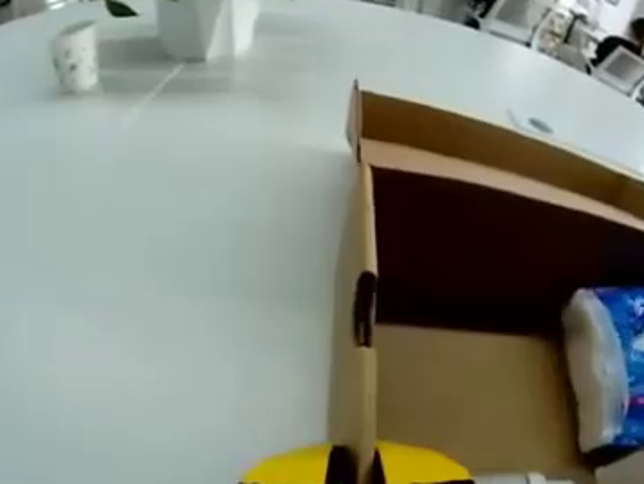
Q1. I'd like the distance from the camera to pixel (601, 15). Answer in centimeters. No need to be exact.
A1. 247 cm.

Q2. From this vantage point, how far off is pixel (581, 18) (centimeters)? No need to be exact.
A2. 254 cm.

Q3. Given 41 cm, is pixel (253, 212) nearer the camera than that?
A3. Yes.

